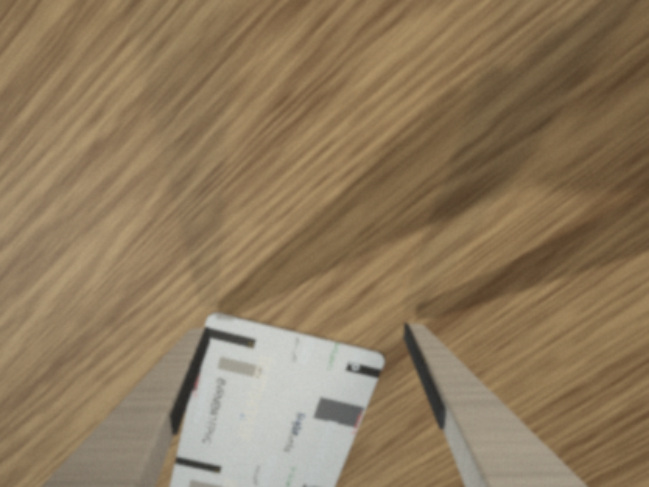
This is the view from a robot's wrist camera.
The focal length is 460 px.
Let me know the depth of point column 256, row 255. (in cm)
12.5 cm

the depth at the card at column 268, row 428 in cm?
14.6 cm

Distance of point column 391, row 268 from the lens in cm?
12.7 cm

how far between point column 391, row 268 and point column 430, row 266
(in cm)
1.1 cm

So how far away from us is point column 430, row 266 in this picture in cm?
12.7 cm

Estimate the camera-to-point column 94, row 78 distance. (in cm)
10.7 cm

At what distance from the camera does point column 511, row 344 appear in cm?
13.6 cm

